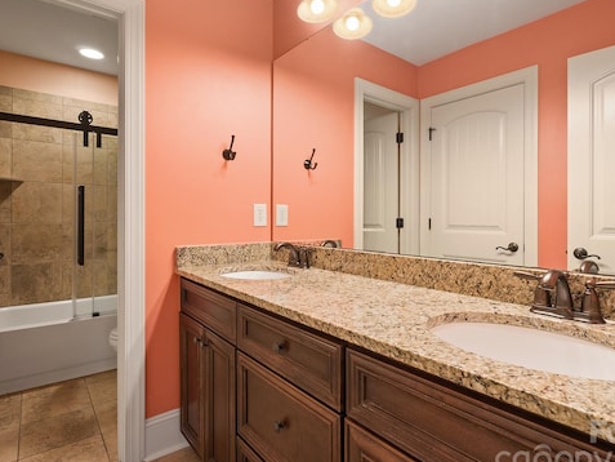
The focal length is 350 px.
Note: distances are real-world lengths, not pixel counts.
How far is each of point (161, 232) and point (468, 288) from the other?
1.35 meters

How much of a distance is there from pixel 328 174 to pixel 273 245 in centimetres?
53

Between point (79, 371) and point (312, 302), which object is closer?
point (312, 302)

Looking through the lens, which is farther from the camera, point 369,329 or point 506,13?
point 506,13

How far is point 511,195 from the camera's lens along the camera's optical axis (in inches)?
41.1

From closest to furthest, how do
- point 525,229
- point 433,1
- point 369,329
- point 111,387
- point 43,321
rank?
point 369,329, point 525,229, point 433,1, point 111,387, point 43,321

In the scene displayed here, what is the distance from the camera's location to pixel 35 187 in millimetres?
2878

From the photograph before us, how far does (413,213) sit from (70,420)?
83.5 inches

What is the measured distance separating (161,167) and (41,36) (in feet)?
5.63

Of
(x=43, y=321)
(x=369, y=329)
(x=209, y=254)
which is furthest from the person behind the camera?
(x=43, y=321)

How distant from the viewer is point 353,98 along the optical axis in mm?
1642

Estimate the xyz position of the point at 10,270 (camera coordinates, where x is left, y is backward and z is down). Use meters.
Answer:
(2.33, -2.80, 0.30)

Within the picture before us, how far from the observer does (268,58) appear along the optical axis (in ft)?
6.70

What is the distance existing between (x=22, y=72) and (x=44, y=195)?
968 millimetres

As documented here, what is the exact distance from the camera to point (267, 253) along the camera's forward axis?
6.66ft

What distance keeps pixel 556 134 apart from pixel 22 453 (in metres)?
2.49

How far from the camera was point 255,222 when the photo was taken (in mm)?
1999

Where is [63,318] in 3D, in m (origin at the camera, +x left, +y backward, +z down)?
(1.98, -2.90, 0.70)

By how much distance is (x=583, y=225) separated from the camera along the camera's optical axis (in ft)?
2.97

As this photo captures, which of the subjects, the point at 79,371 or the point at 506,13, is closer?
the point at 506,13

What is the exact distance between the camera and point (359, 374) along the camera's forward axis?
0.78 metres

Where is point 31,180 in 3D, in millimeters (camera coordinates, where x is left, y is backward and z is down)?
(2232, -2859, -416)

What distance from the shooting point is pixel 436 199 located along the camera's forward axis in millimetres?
1251
